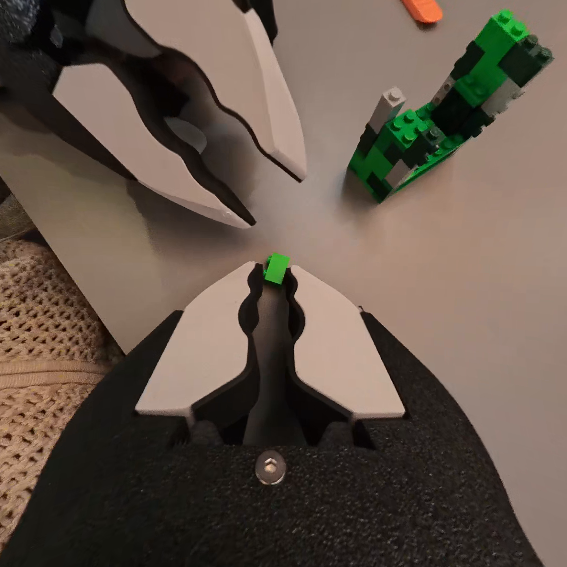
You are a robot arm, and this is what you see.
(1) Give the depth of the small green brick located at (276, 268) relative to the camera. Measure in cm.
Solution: 13.9
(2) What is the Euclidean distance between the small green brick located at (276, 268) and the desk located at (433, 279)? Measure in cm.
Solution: 9.3
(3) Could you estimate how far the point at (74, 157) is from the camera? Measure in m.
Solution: 0.152
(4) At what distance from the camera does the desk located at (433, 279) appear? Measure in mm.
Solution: 156
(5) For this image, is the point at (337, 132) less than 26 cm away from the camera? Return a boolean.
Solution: True
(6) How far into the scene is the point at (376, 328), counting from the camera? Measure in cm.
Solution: 8.9
